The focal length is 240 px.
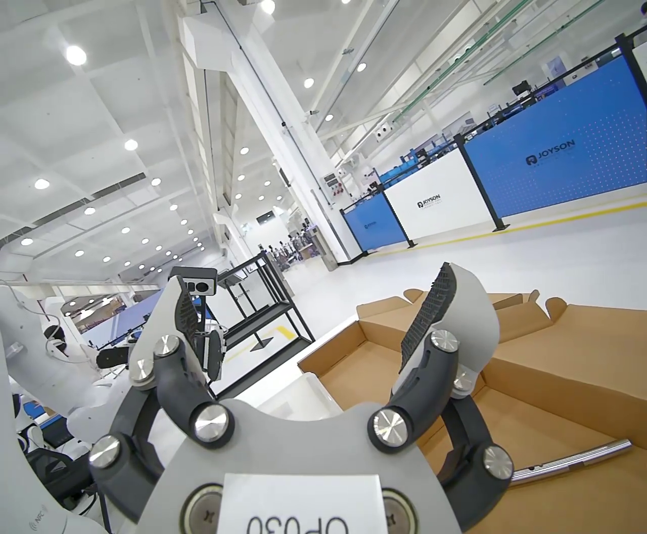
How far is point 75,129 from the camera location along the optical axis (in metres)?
2.92

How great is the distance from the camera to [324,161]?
3114 mm

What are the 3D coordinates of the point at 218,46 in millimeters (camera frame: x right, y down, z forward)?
(-1033, -2262, 2542)

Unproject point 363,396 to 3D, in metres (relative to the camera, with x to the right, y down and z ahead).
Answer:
(0.100, 0.289, 0.498)

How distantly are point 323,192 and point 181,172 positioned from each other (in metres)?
3.29

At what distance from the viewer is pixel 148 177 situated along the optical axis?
172.36 inches

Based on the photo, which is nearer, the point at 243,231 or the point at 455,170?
the point at 455,170

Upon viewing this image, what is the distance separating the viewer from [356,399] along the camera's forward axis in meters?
0.50

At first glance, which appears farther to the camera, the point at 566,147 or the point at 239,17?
the point at 239,17

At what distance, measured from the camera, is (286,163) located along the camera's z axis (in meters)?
3.10

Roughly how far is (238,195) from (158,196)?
5.183 ft

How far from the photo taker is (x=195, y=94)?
3.14 m

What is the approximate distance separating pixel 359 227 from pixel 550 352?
11.318 feet

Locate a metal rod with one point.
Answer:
[572,459]

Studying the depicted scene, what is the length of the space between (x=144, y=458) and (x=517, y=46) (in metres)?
5.62

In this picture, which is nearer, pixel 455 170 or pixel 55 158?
pixel 455 170

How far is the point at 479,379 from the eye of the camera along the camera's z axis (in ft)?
1.22

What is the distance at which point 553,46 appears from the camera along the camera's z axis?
2936mm
